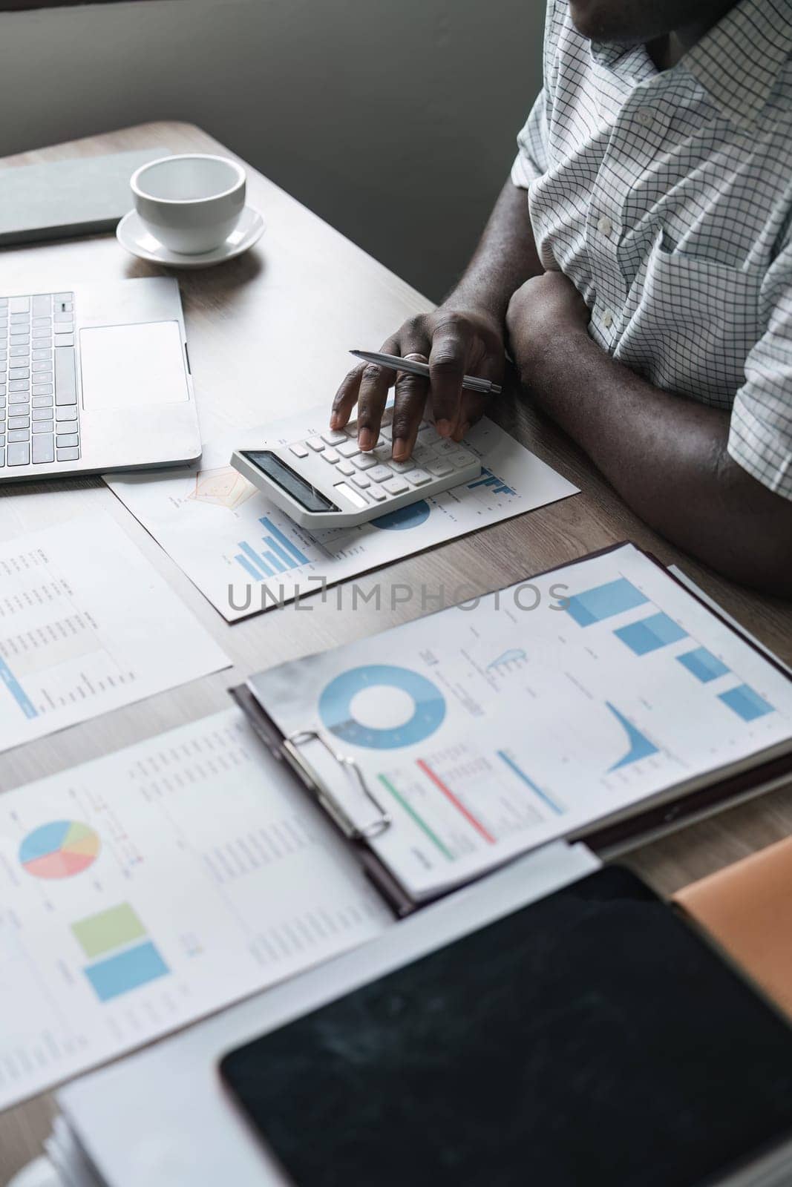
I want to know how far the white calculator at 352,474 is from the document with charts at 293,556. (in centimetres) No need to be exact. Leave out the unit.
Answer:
9
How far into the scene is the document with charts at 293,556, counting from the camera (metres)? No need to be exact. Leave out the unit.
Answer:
1.22
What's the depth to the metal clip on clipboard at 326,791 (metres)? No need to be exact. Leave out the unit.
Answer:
1.03
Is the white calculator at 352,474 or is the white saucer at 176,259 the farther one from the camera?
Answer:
white saucer
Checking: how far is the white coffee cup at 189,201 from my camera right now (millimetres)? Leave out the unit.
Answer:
1521
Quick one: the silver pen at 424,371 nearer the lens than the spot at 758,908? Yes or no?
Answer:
no
